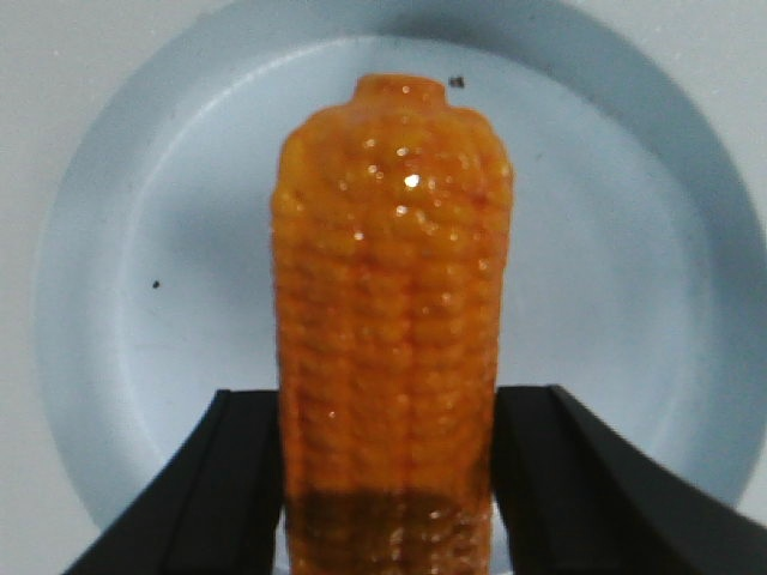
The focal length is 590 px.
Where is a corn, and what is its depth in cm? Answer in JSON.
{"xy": [392, 194], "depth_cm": 9.1}
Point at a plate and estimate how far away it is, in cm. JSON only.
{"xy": [635, 308], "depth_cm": 15.9}
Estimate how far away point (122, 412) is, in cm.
17.2
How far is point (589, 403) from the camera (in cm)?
16.2
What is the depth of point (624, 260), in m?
0.158
